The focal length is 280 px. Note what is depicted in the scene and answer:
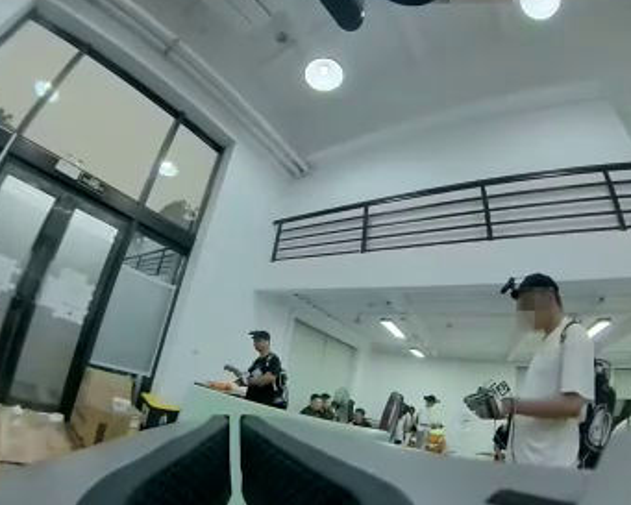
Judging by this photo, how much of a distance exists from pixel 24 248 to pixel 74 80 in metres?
2.11

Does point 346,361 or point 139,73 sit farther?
point 346,361

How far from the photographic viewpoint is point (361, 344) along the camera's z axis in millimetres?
6399

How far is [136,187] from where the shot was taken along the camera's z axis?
2.79 m

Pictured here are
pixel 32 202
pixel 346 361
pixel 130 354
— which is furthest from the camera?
pixel 346 361

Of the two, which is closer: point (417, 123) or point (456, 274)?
point (456, 274)

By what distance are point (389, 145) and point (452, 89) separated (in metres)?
1.25

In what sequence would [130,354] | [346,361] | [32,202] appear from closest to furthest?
1. [32,202]
2. [130,354]
3. [346,361]

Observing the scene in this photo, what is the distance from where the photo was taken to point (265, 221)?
4291mm

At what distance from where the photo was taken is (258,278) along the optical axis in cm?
402.8

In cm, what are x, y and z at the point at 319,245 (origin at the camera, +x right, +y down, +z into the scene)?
(5.3, -10.2, 390.1)

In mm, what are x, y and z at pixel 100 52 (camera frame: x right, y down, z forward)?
(-2424, -2638, 2423)

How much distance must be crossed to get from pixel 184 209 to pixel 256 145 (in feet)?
5.50

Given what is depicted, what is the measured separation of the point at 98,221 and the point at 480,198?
13.533ft

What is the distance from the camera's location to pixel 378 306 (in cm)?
402.8

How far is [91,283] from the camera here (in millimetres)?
2208

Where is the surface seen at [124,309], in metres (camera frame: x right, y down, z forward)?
(-2.041, 0.615, 2.505)

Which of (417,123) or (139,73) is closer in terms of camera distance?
(139,73)

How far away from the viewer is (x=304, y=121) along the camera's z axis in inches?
184.60

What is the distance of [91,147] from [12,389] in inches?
107.09

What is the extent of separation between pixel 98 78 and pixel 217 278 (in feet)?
9.83

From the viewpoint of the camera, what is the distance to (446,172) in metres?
3.43

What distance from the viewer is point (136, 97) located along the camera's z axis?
9.478 ft
